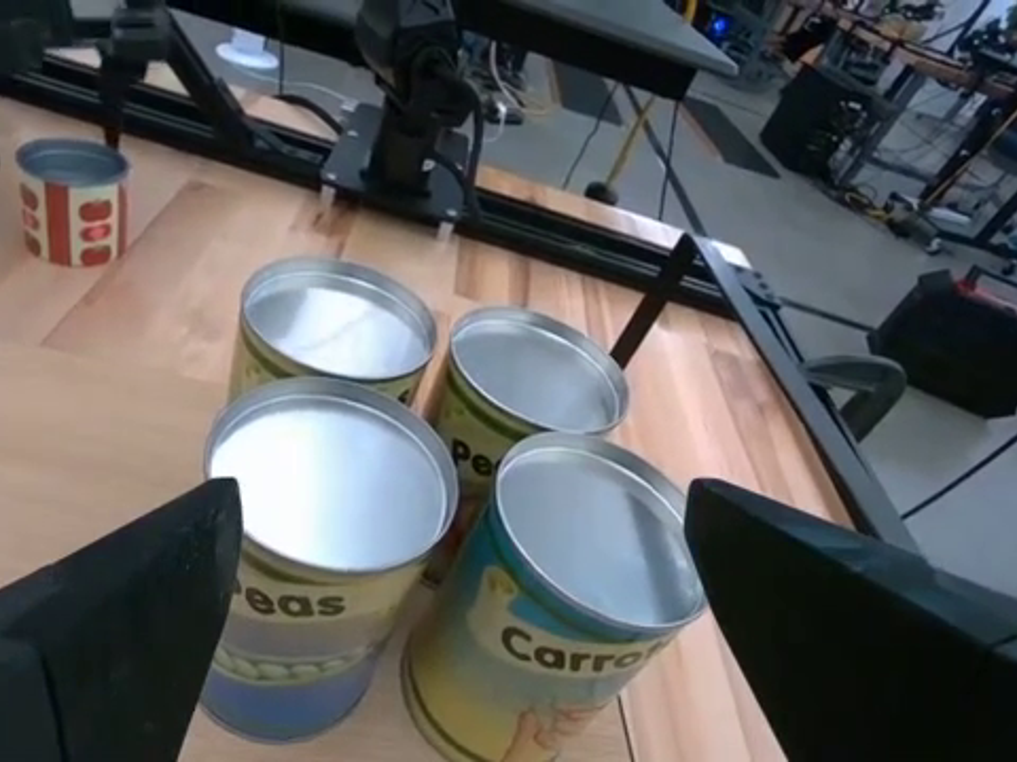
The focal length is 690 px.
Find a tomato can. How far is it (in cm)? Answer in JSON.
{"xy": [73, 170], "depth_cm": 42.8}
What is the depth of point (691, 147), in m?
3.696
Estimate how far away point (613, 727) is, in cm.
25.4
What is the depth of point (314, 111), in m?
0.695
